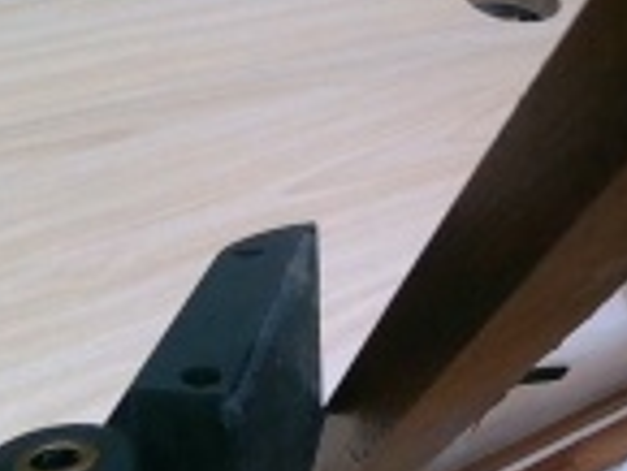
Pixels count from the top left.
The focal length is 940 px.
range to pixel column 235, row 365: 3.0 inches
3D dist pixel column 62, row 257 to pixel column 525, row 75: 8.3 inches
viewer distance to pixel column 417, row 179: 13.9 inches
